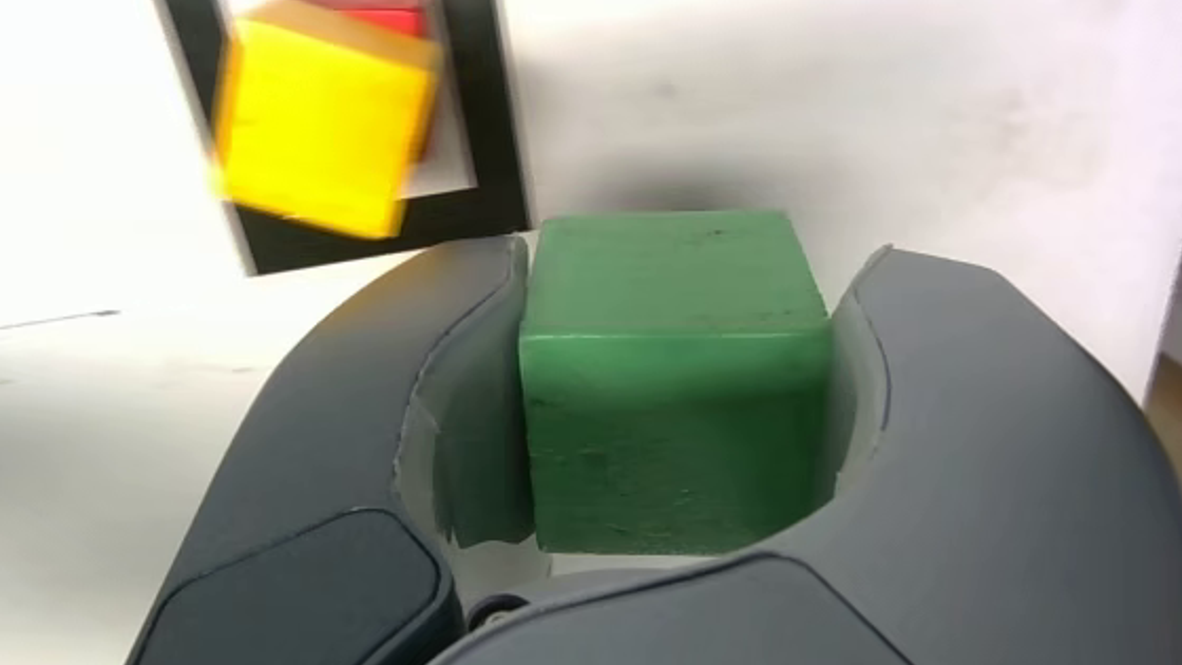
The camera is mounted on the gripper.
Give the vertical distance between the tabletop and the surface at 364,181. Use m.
0.081 m
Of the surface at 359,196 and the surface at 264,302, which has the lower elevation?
The surface at 264,302
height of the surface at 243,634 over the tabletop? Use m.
0.210 m
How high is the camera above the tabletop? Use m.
0.257 m
